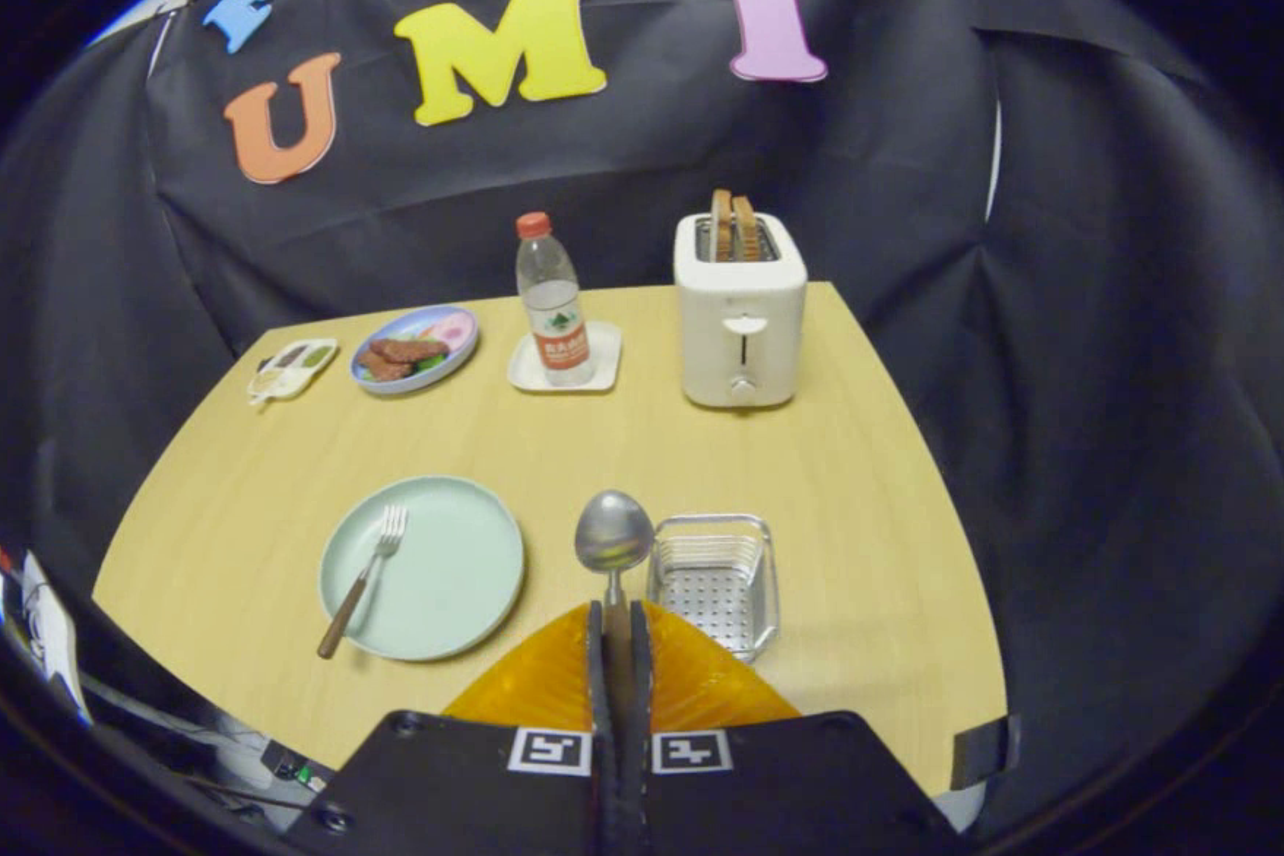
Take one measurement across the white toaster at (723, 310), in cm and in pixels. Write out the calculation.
Actual span: about 11.0 cm
Opposite edges: (679, 310), (802, 310)
Apparent span = 802 - 679 = 123 px
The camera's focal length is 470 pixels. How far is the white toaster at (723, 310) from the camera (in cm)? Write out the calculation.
Depth = focal length * actual span / apparent span = 470 * 11.0 / 123 = 42.0 cm
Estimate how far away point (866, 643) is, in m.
0.276
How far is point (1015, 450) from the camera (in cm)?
59.7
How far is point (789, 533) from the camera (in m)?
0.372
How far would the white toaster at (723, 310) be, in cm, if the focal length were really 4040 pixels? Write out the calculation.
Depth = focal length * actual span / apparent span = 4040 * 11.0 / 123 = 361.3 cm
